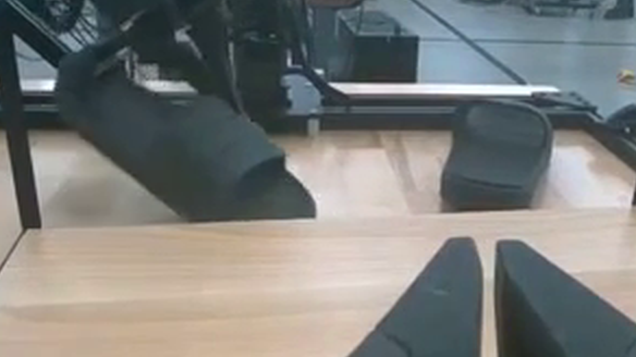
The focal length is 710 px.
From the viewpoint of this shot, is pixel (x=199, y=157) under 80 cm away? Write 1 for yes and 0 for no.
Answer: 1
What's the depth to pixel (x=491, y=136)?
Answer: 64.7 cm
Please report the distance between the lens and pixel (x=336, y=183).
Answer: 62.3 cm
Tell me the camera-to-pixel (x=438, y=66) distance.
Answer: 385.4 cm
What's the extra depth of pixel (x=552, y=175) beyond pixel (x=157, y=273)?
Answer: 23.0 cm
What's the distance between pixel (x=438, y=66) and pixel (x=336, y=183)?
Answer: 335.7 cm
